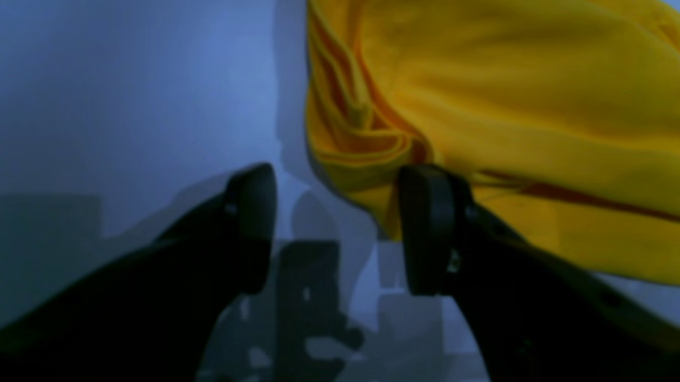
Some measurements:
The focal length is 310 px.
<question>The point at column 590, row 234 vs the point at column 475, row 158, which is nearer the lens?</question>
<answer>Comparing how far the point at column 590, row 234 and the point at column 475, row 158 are from the camera, the nearer is the point at column 475, row 158.</answer>
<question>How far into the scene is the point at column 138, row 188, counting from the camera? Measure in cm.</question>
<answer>The depth of the point at column 138, row 188 is 12.1 cm.</answer>
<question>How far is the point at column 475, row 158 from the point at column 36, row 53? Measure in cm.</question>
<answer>The direct distance between the point at column 475, row 158 and the point at column 36, row 53 works out to 16.8 cm.</answer>
